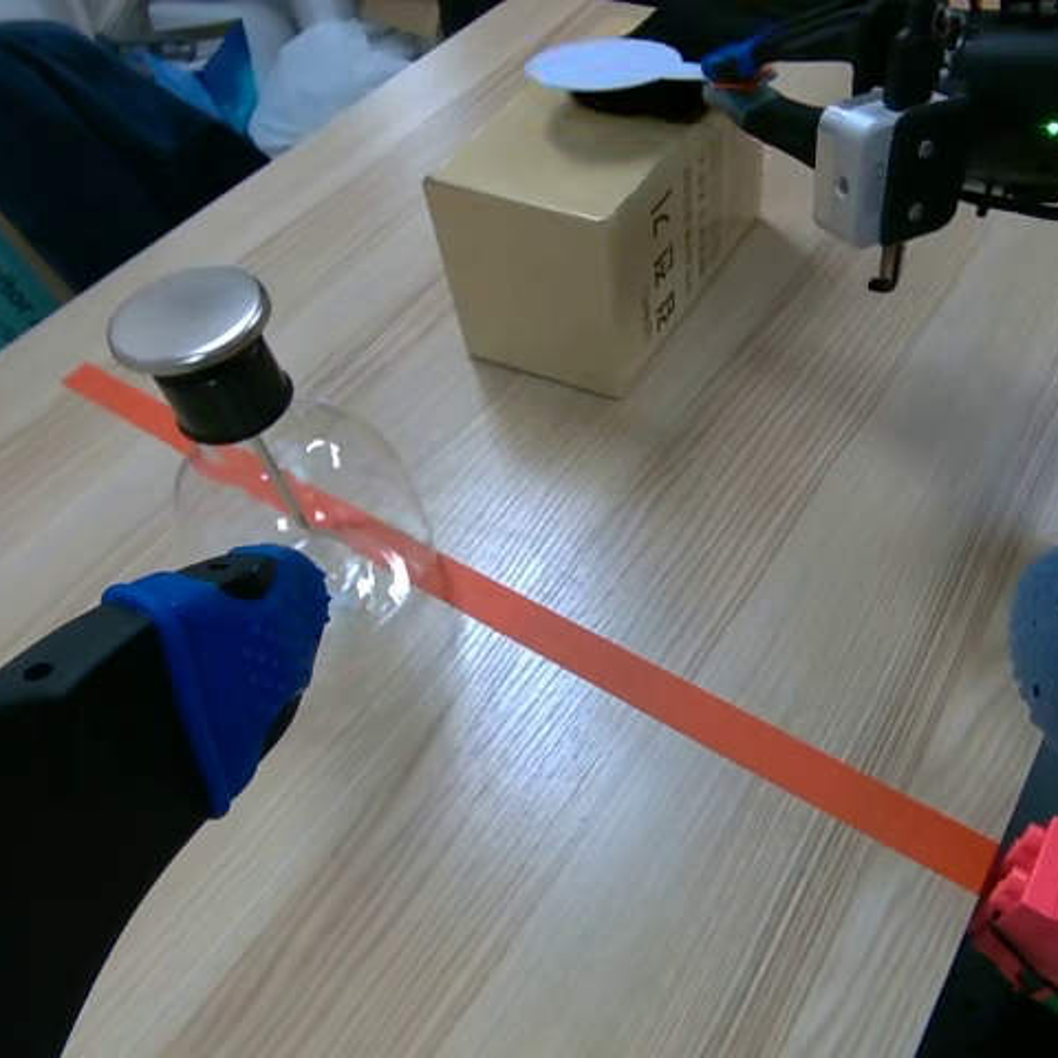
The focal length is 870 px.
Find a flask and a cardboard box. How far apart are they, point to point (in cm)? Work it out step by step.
Flask: pixel (283, 468), depth ≈ 30.3 cm
Cardboard box: pixel (587, 225), depth ≈ 36.4 cm
Difference in the image plane ≈ 15.1 cm
Depth difference = 36.4 − 30.3 = 6.1 cm
Distance = √(difference in the image plane² + depth difference²) = √(15.1² + 6.1²) = 16.3 cm
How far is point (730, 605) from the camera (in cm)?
36.2
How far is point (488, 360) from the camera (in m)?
0.465
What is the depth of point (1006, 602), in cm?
35.0
